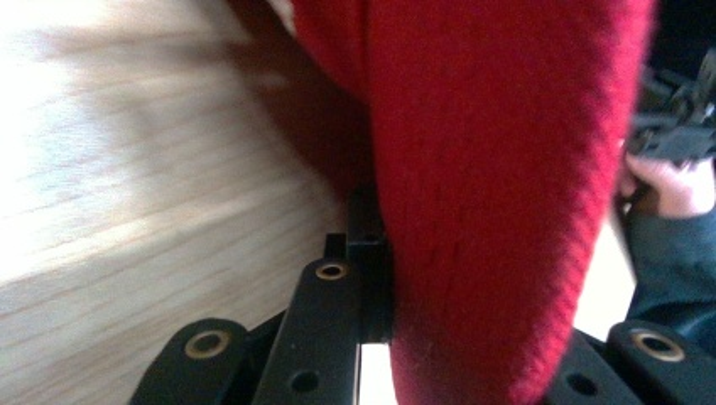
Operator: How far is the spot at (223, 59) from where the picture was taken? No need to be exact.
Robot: Maybe 12 cm.
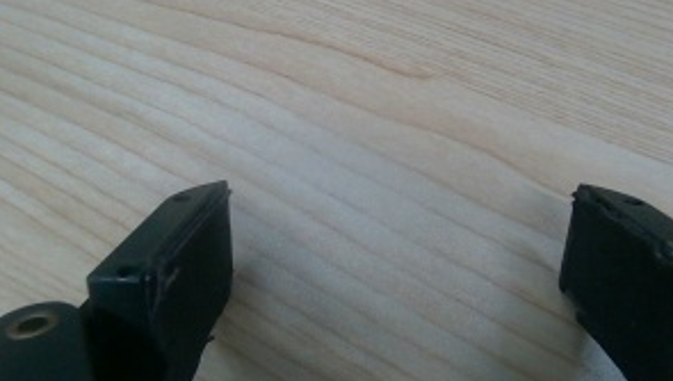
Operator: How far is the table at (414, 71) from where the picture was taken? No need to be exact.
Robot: Maybe 17 cm.
